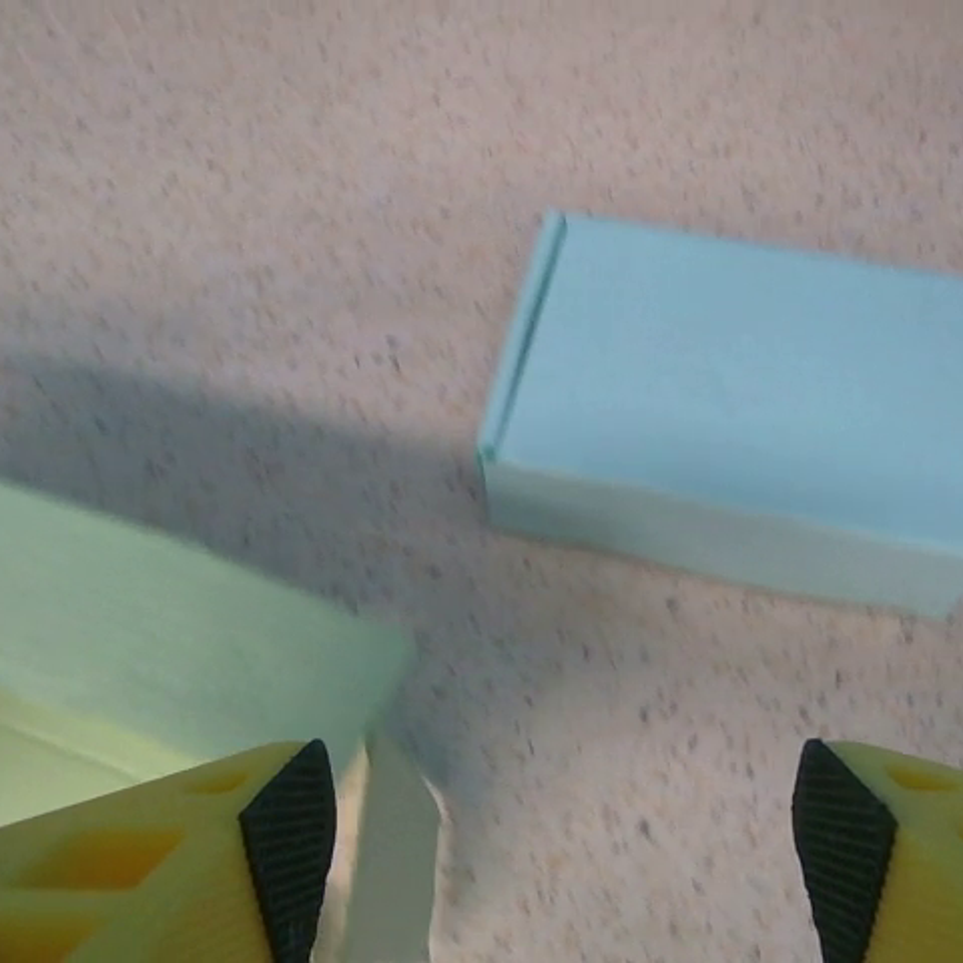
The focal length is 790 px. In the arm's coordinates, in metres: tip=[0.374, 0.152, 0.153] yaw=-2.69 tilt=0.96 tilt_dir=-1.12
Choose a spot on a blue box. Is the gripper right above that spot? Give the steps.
Blue box: pixel (751, 412)
Where the gripper would land: (564, 860)
Gap right in the picture ≈ 0.058 m
Gap up in the picture ≈ 0.119 m
Picture right, in the arm's axes = (cos(yaw), sin(yaw)) = (cos(-2.69), sin(-2.69)) = (-0.900, -0.436)
Picture up, in the arm's axes = (-sin(yaw), cos(yaw)) = (0.436, -0.900)
Move = gap right * picture right + gap up * picture up = 0.058 * (-0.900, -0.436) + 0.119 * (0.436, -0.900) = (0.000, -0.132) m
New position = tip + move = (0.374, 0.152) + (0.000, -0.132) = (0.374, 0.020) m
Length of the move = sqrt(0.000^2 + (-0.132)^2) = 0.132 m
Lined up (within 0.02 m)? 0.132 >= 0.02, so no
